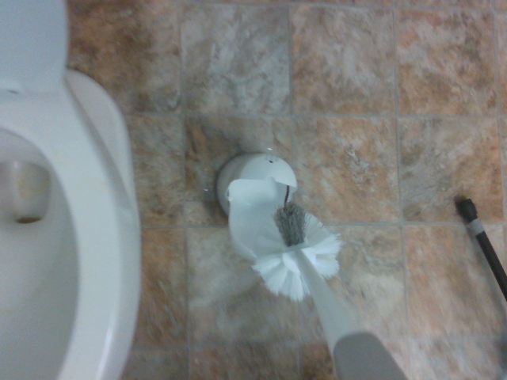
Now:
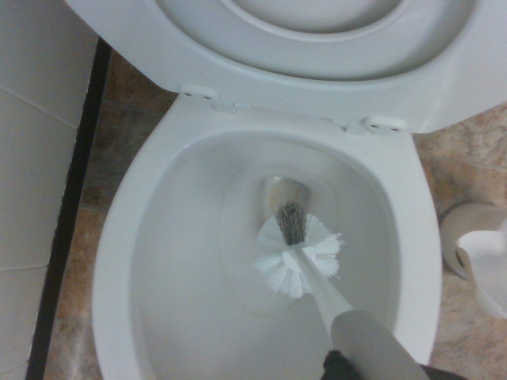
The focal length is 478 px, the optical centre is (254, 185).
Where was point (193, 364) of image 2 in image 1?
out of view
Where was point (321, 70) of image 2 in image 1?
out of view
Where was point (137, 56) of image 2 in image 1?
out of view
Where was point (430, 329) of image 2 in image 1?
[112, 302]
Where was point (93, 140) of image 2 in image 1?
out of view
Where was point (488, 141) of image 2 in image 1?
[251, 90]
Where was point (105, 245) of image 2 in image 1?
out of view
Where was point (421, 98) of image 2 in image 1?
[3, 66]
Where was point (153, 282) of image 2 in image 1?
out of view
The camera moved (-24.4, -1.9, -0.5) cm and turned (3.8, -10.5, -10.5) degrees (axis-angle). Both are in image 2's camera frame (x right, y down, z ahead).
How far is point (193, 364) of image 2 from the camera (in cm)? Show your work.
Same point in image 1: out of view, so can't triangulate
Estimated depth: about 57.6 cm
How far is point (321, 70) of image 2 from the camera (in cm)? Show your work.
Same point in image 1: out of view, so can't triangulate
Estimated depth: about 42.1 cm
